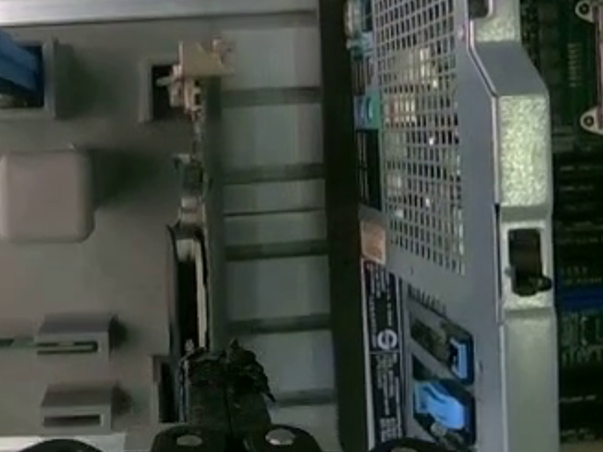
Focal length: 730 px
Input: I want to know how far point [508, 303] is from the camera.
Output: 22.5 centimetres
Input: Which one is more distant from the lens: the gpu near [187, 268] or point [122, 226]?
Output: Point [122, 226]
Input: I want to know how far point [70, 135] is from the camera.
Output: 35.3 centimetres
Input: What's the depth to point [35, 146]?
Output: 34.8 centimetres
